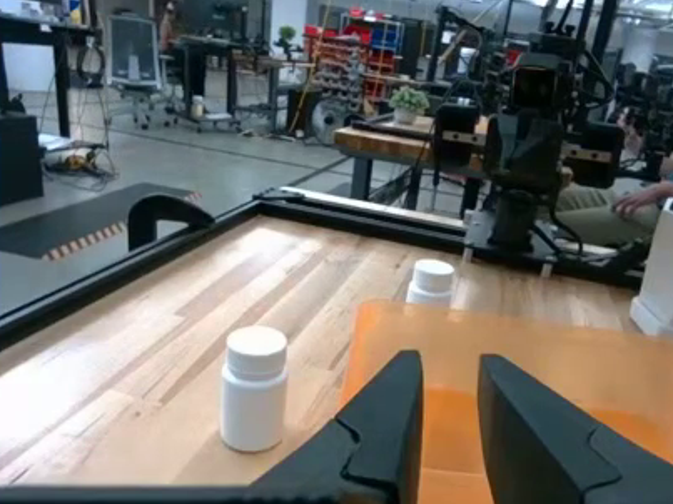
Input: Along the direction of approach, how far does the bottle at (256, 352) lie ahead of the tips?
Output: 0.184 m.
Input: Which way, and how far, should the hand shift sideways to be centered on the bottle at (256, 352)?
Output: Left by 0.098 m.
